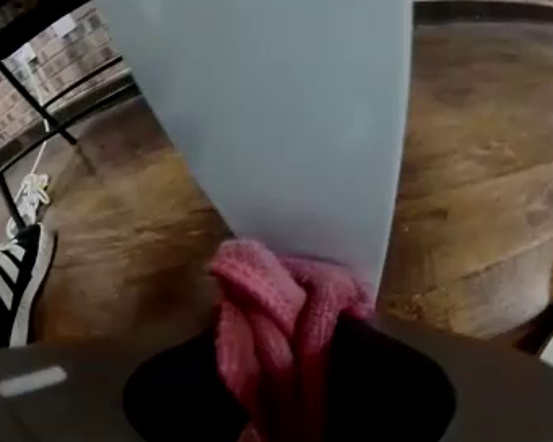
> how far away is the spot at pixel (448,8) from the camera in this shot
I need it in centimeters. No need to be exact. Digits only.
57
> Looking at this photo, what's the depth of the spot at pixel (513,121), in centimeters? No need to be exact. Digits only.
28
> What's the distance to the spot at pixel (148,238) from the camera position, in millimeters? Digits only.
352
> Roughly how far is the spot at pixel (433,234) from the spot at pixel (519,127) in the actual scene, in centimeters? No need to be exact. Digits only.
28
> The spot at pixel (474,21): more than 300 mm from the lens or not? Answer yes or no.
Yes
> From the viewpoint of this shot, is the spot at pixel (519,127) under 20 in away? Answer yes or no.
Yes
